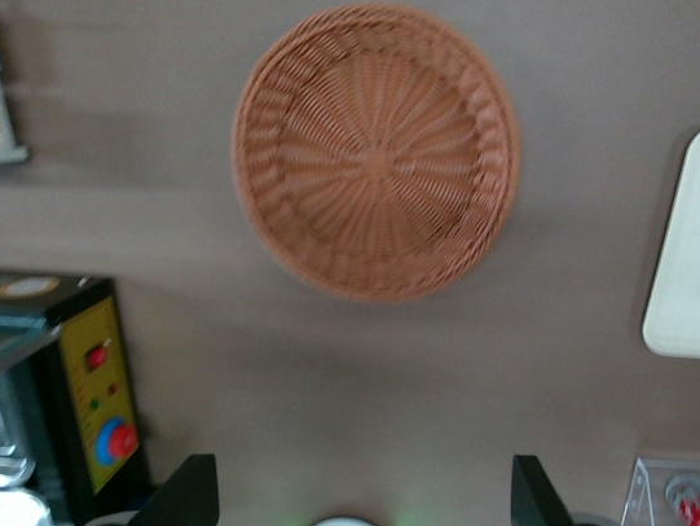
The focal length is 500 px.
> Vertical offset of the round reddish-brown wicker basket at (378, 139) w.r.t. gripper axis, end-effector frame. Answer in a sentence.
The gripper-frame vertical offset from the gripper line to the round reddish-brown wicker basket at (378, 139) comes out to 16.3 centimetres up.
